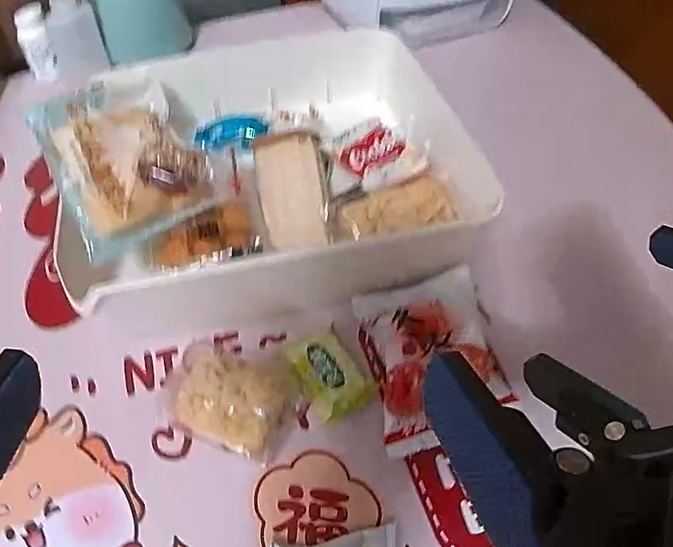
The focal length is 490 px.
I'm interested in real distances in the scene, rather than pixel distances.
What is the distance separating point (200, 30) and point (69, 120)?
33.4 centimetres

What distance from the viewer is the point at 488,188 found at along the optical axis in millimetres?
337

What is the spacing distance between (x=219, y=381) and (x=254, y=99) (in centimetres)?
28.5

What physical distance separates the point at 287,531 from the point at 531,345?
22.1cm

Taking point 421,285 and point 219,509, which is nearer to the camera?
point 219,509

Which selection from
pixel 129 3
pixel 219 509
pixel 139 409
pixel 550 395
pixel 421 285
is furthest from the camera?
pixel 129 3

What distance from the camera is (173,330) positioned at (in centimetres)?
34.5

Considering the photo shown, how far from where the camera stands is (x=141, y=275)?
0.37 metres

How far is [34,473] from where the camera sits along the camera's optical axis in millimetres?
279

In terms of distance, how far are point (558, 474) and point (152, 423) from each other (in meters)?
0.30

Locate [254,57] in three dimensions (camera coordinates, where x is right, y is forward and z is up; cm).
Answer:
(-7.1, 42.0, 20.0)

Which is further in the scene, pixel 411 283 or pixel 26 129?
pixel 26 129

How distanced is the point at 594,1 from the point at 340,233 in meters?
2.08

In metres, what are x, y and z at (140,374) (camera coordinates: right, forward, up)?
(-0.138, 0.329, -0.076)

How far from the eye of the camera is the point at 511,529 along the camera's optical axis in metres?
0.07

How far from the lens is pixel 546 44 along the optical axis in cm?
59.1

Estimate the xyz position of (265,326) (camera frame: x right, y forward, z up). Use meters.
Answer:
(-0.052, 0.358, -0.039)

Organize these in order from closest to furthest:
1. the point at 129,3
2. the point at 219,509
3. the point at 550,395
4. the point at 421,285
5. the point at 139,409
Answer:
1. the point at 550,395
2. the point at 219,509
3. the point at 139,409
4. the point at 421,285
5. the point at 129,3

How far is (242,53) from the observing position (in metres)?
0.41

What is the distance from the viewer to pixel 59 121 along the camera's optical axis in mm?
306

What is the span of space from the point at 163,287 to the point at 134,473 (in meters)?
0.13

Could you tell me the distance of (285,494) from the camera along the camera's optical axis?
0.970 feet

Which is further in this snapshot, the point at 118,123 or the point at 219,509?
the point at 118,123
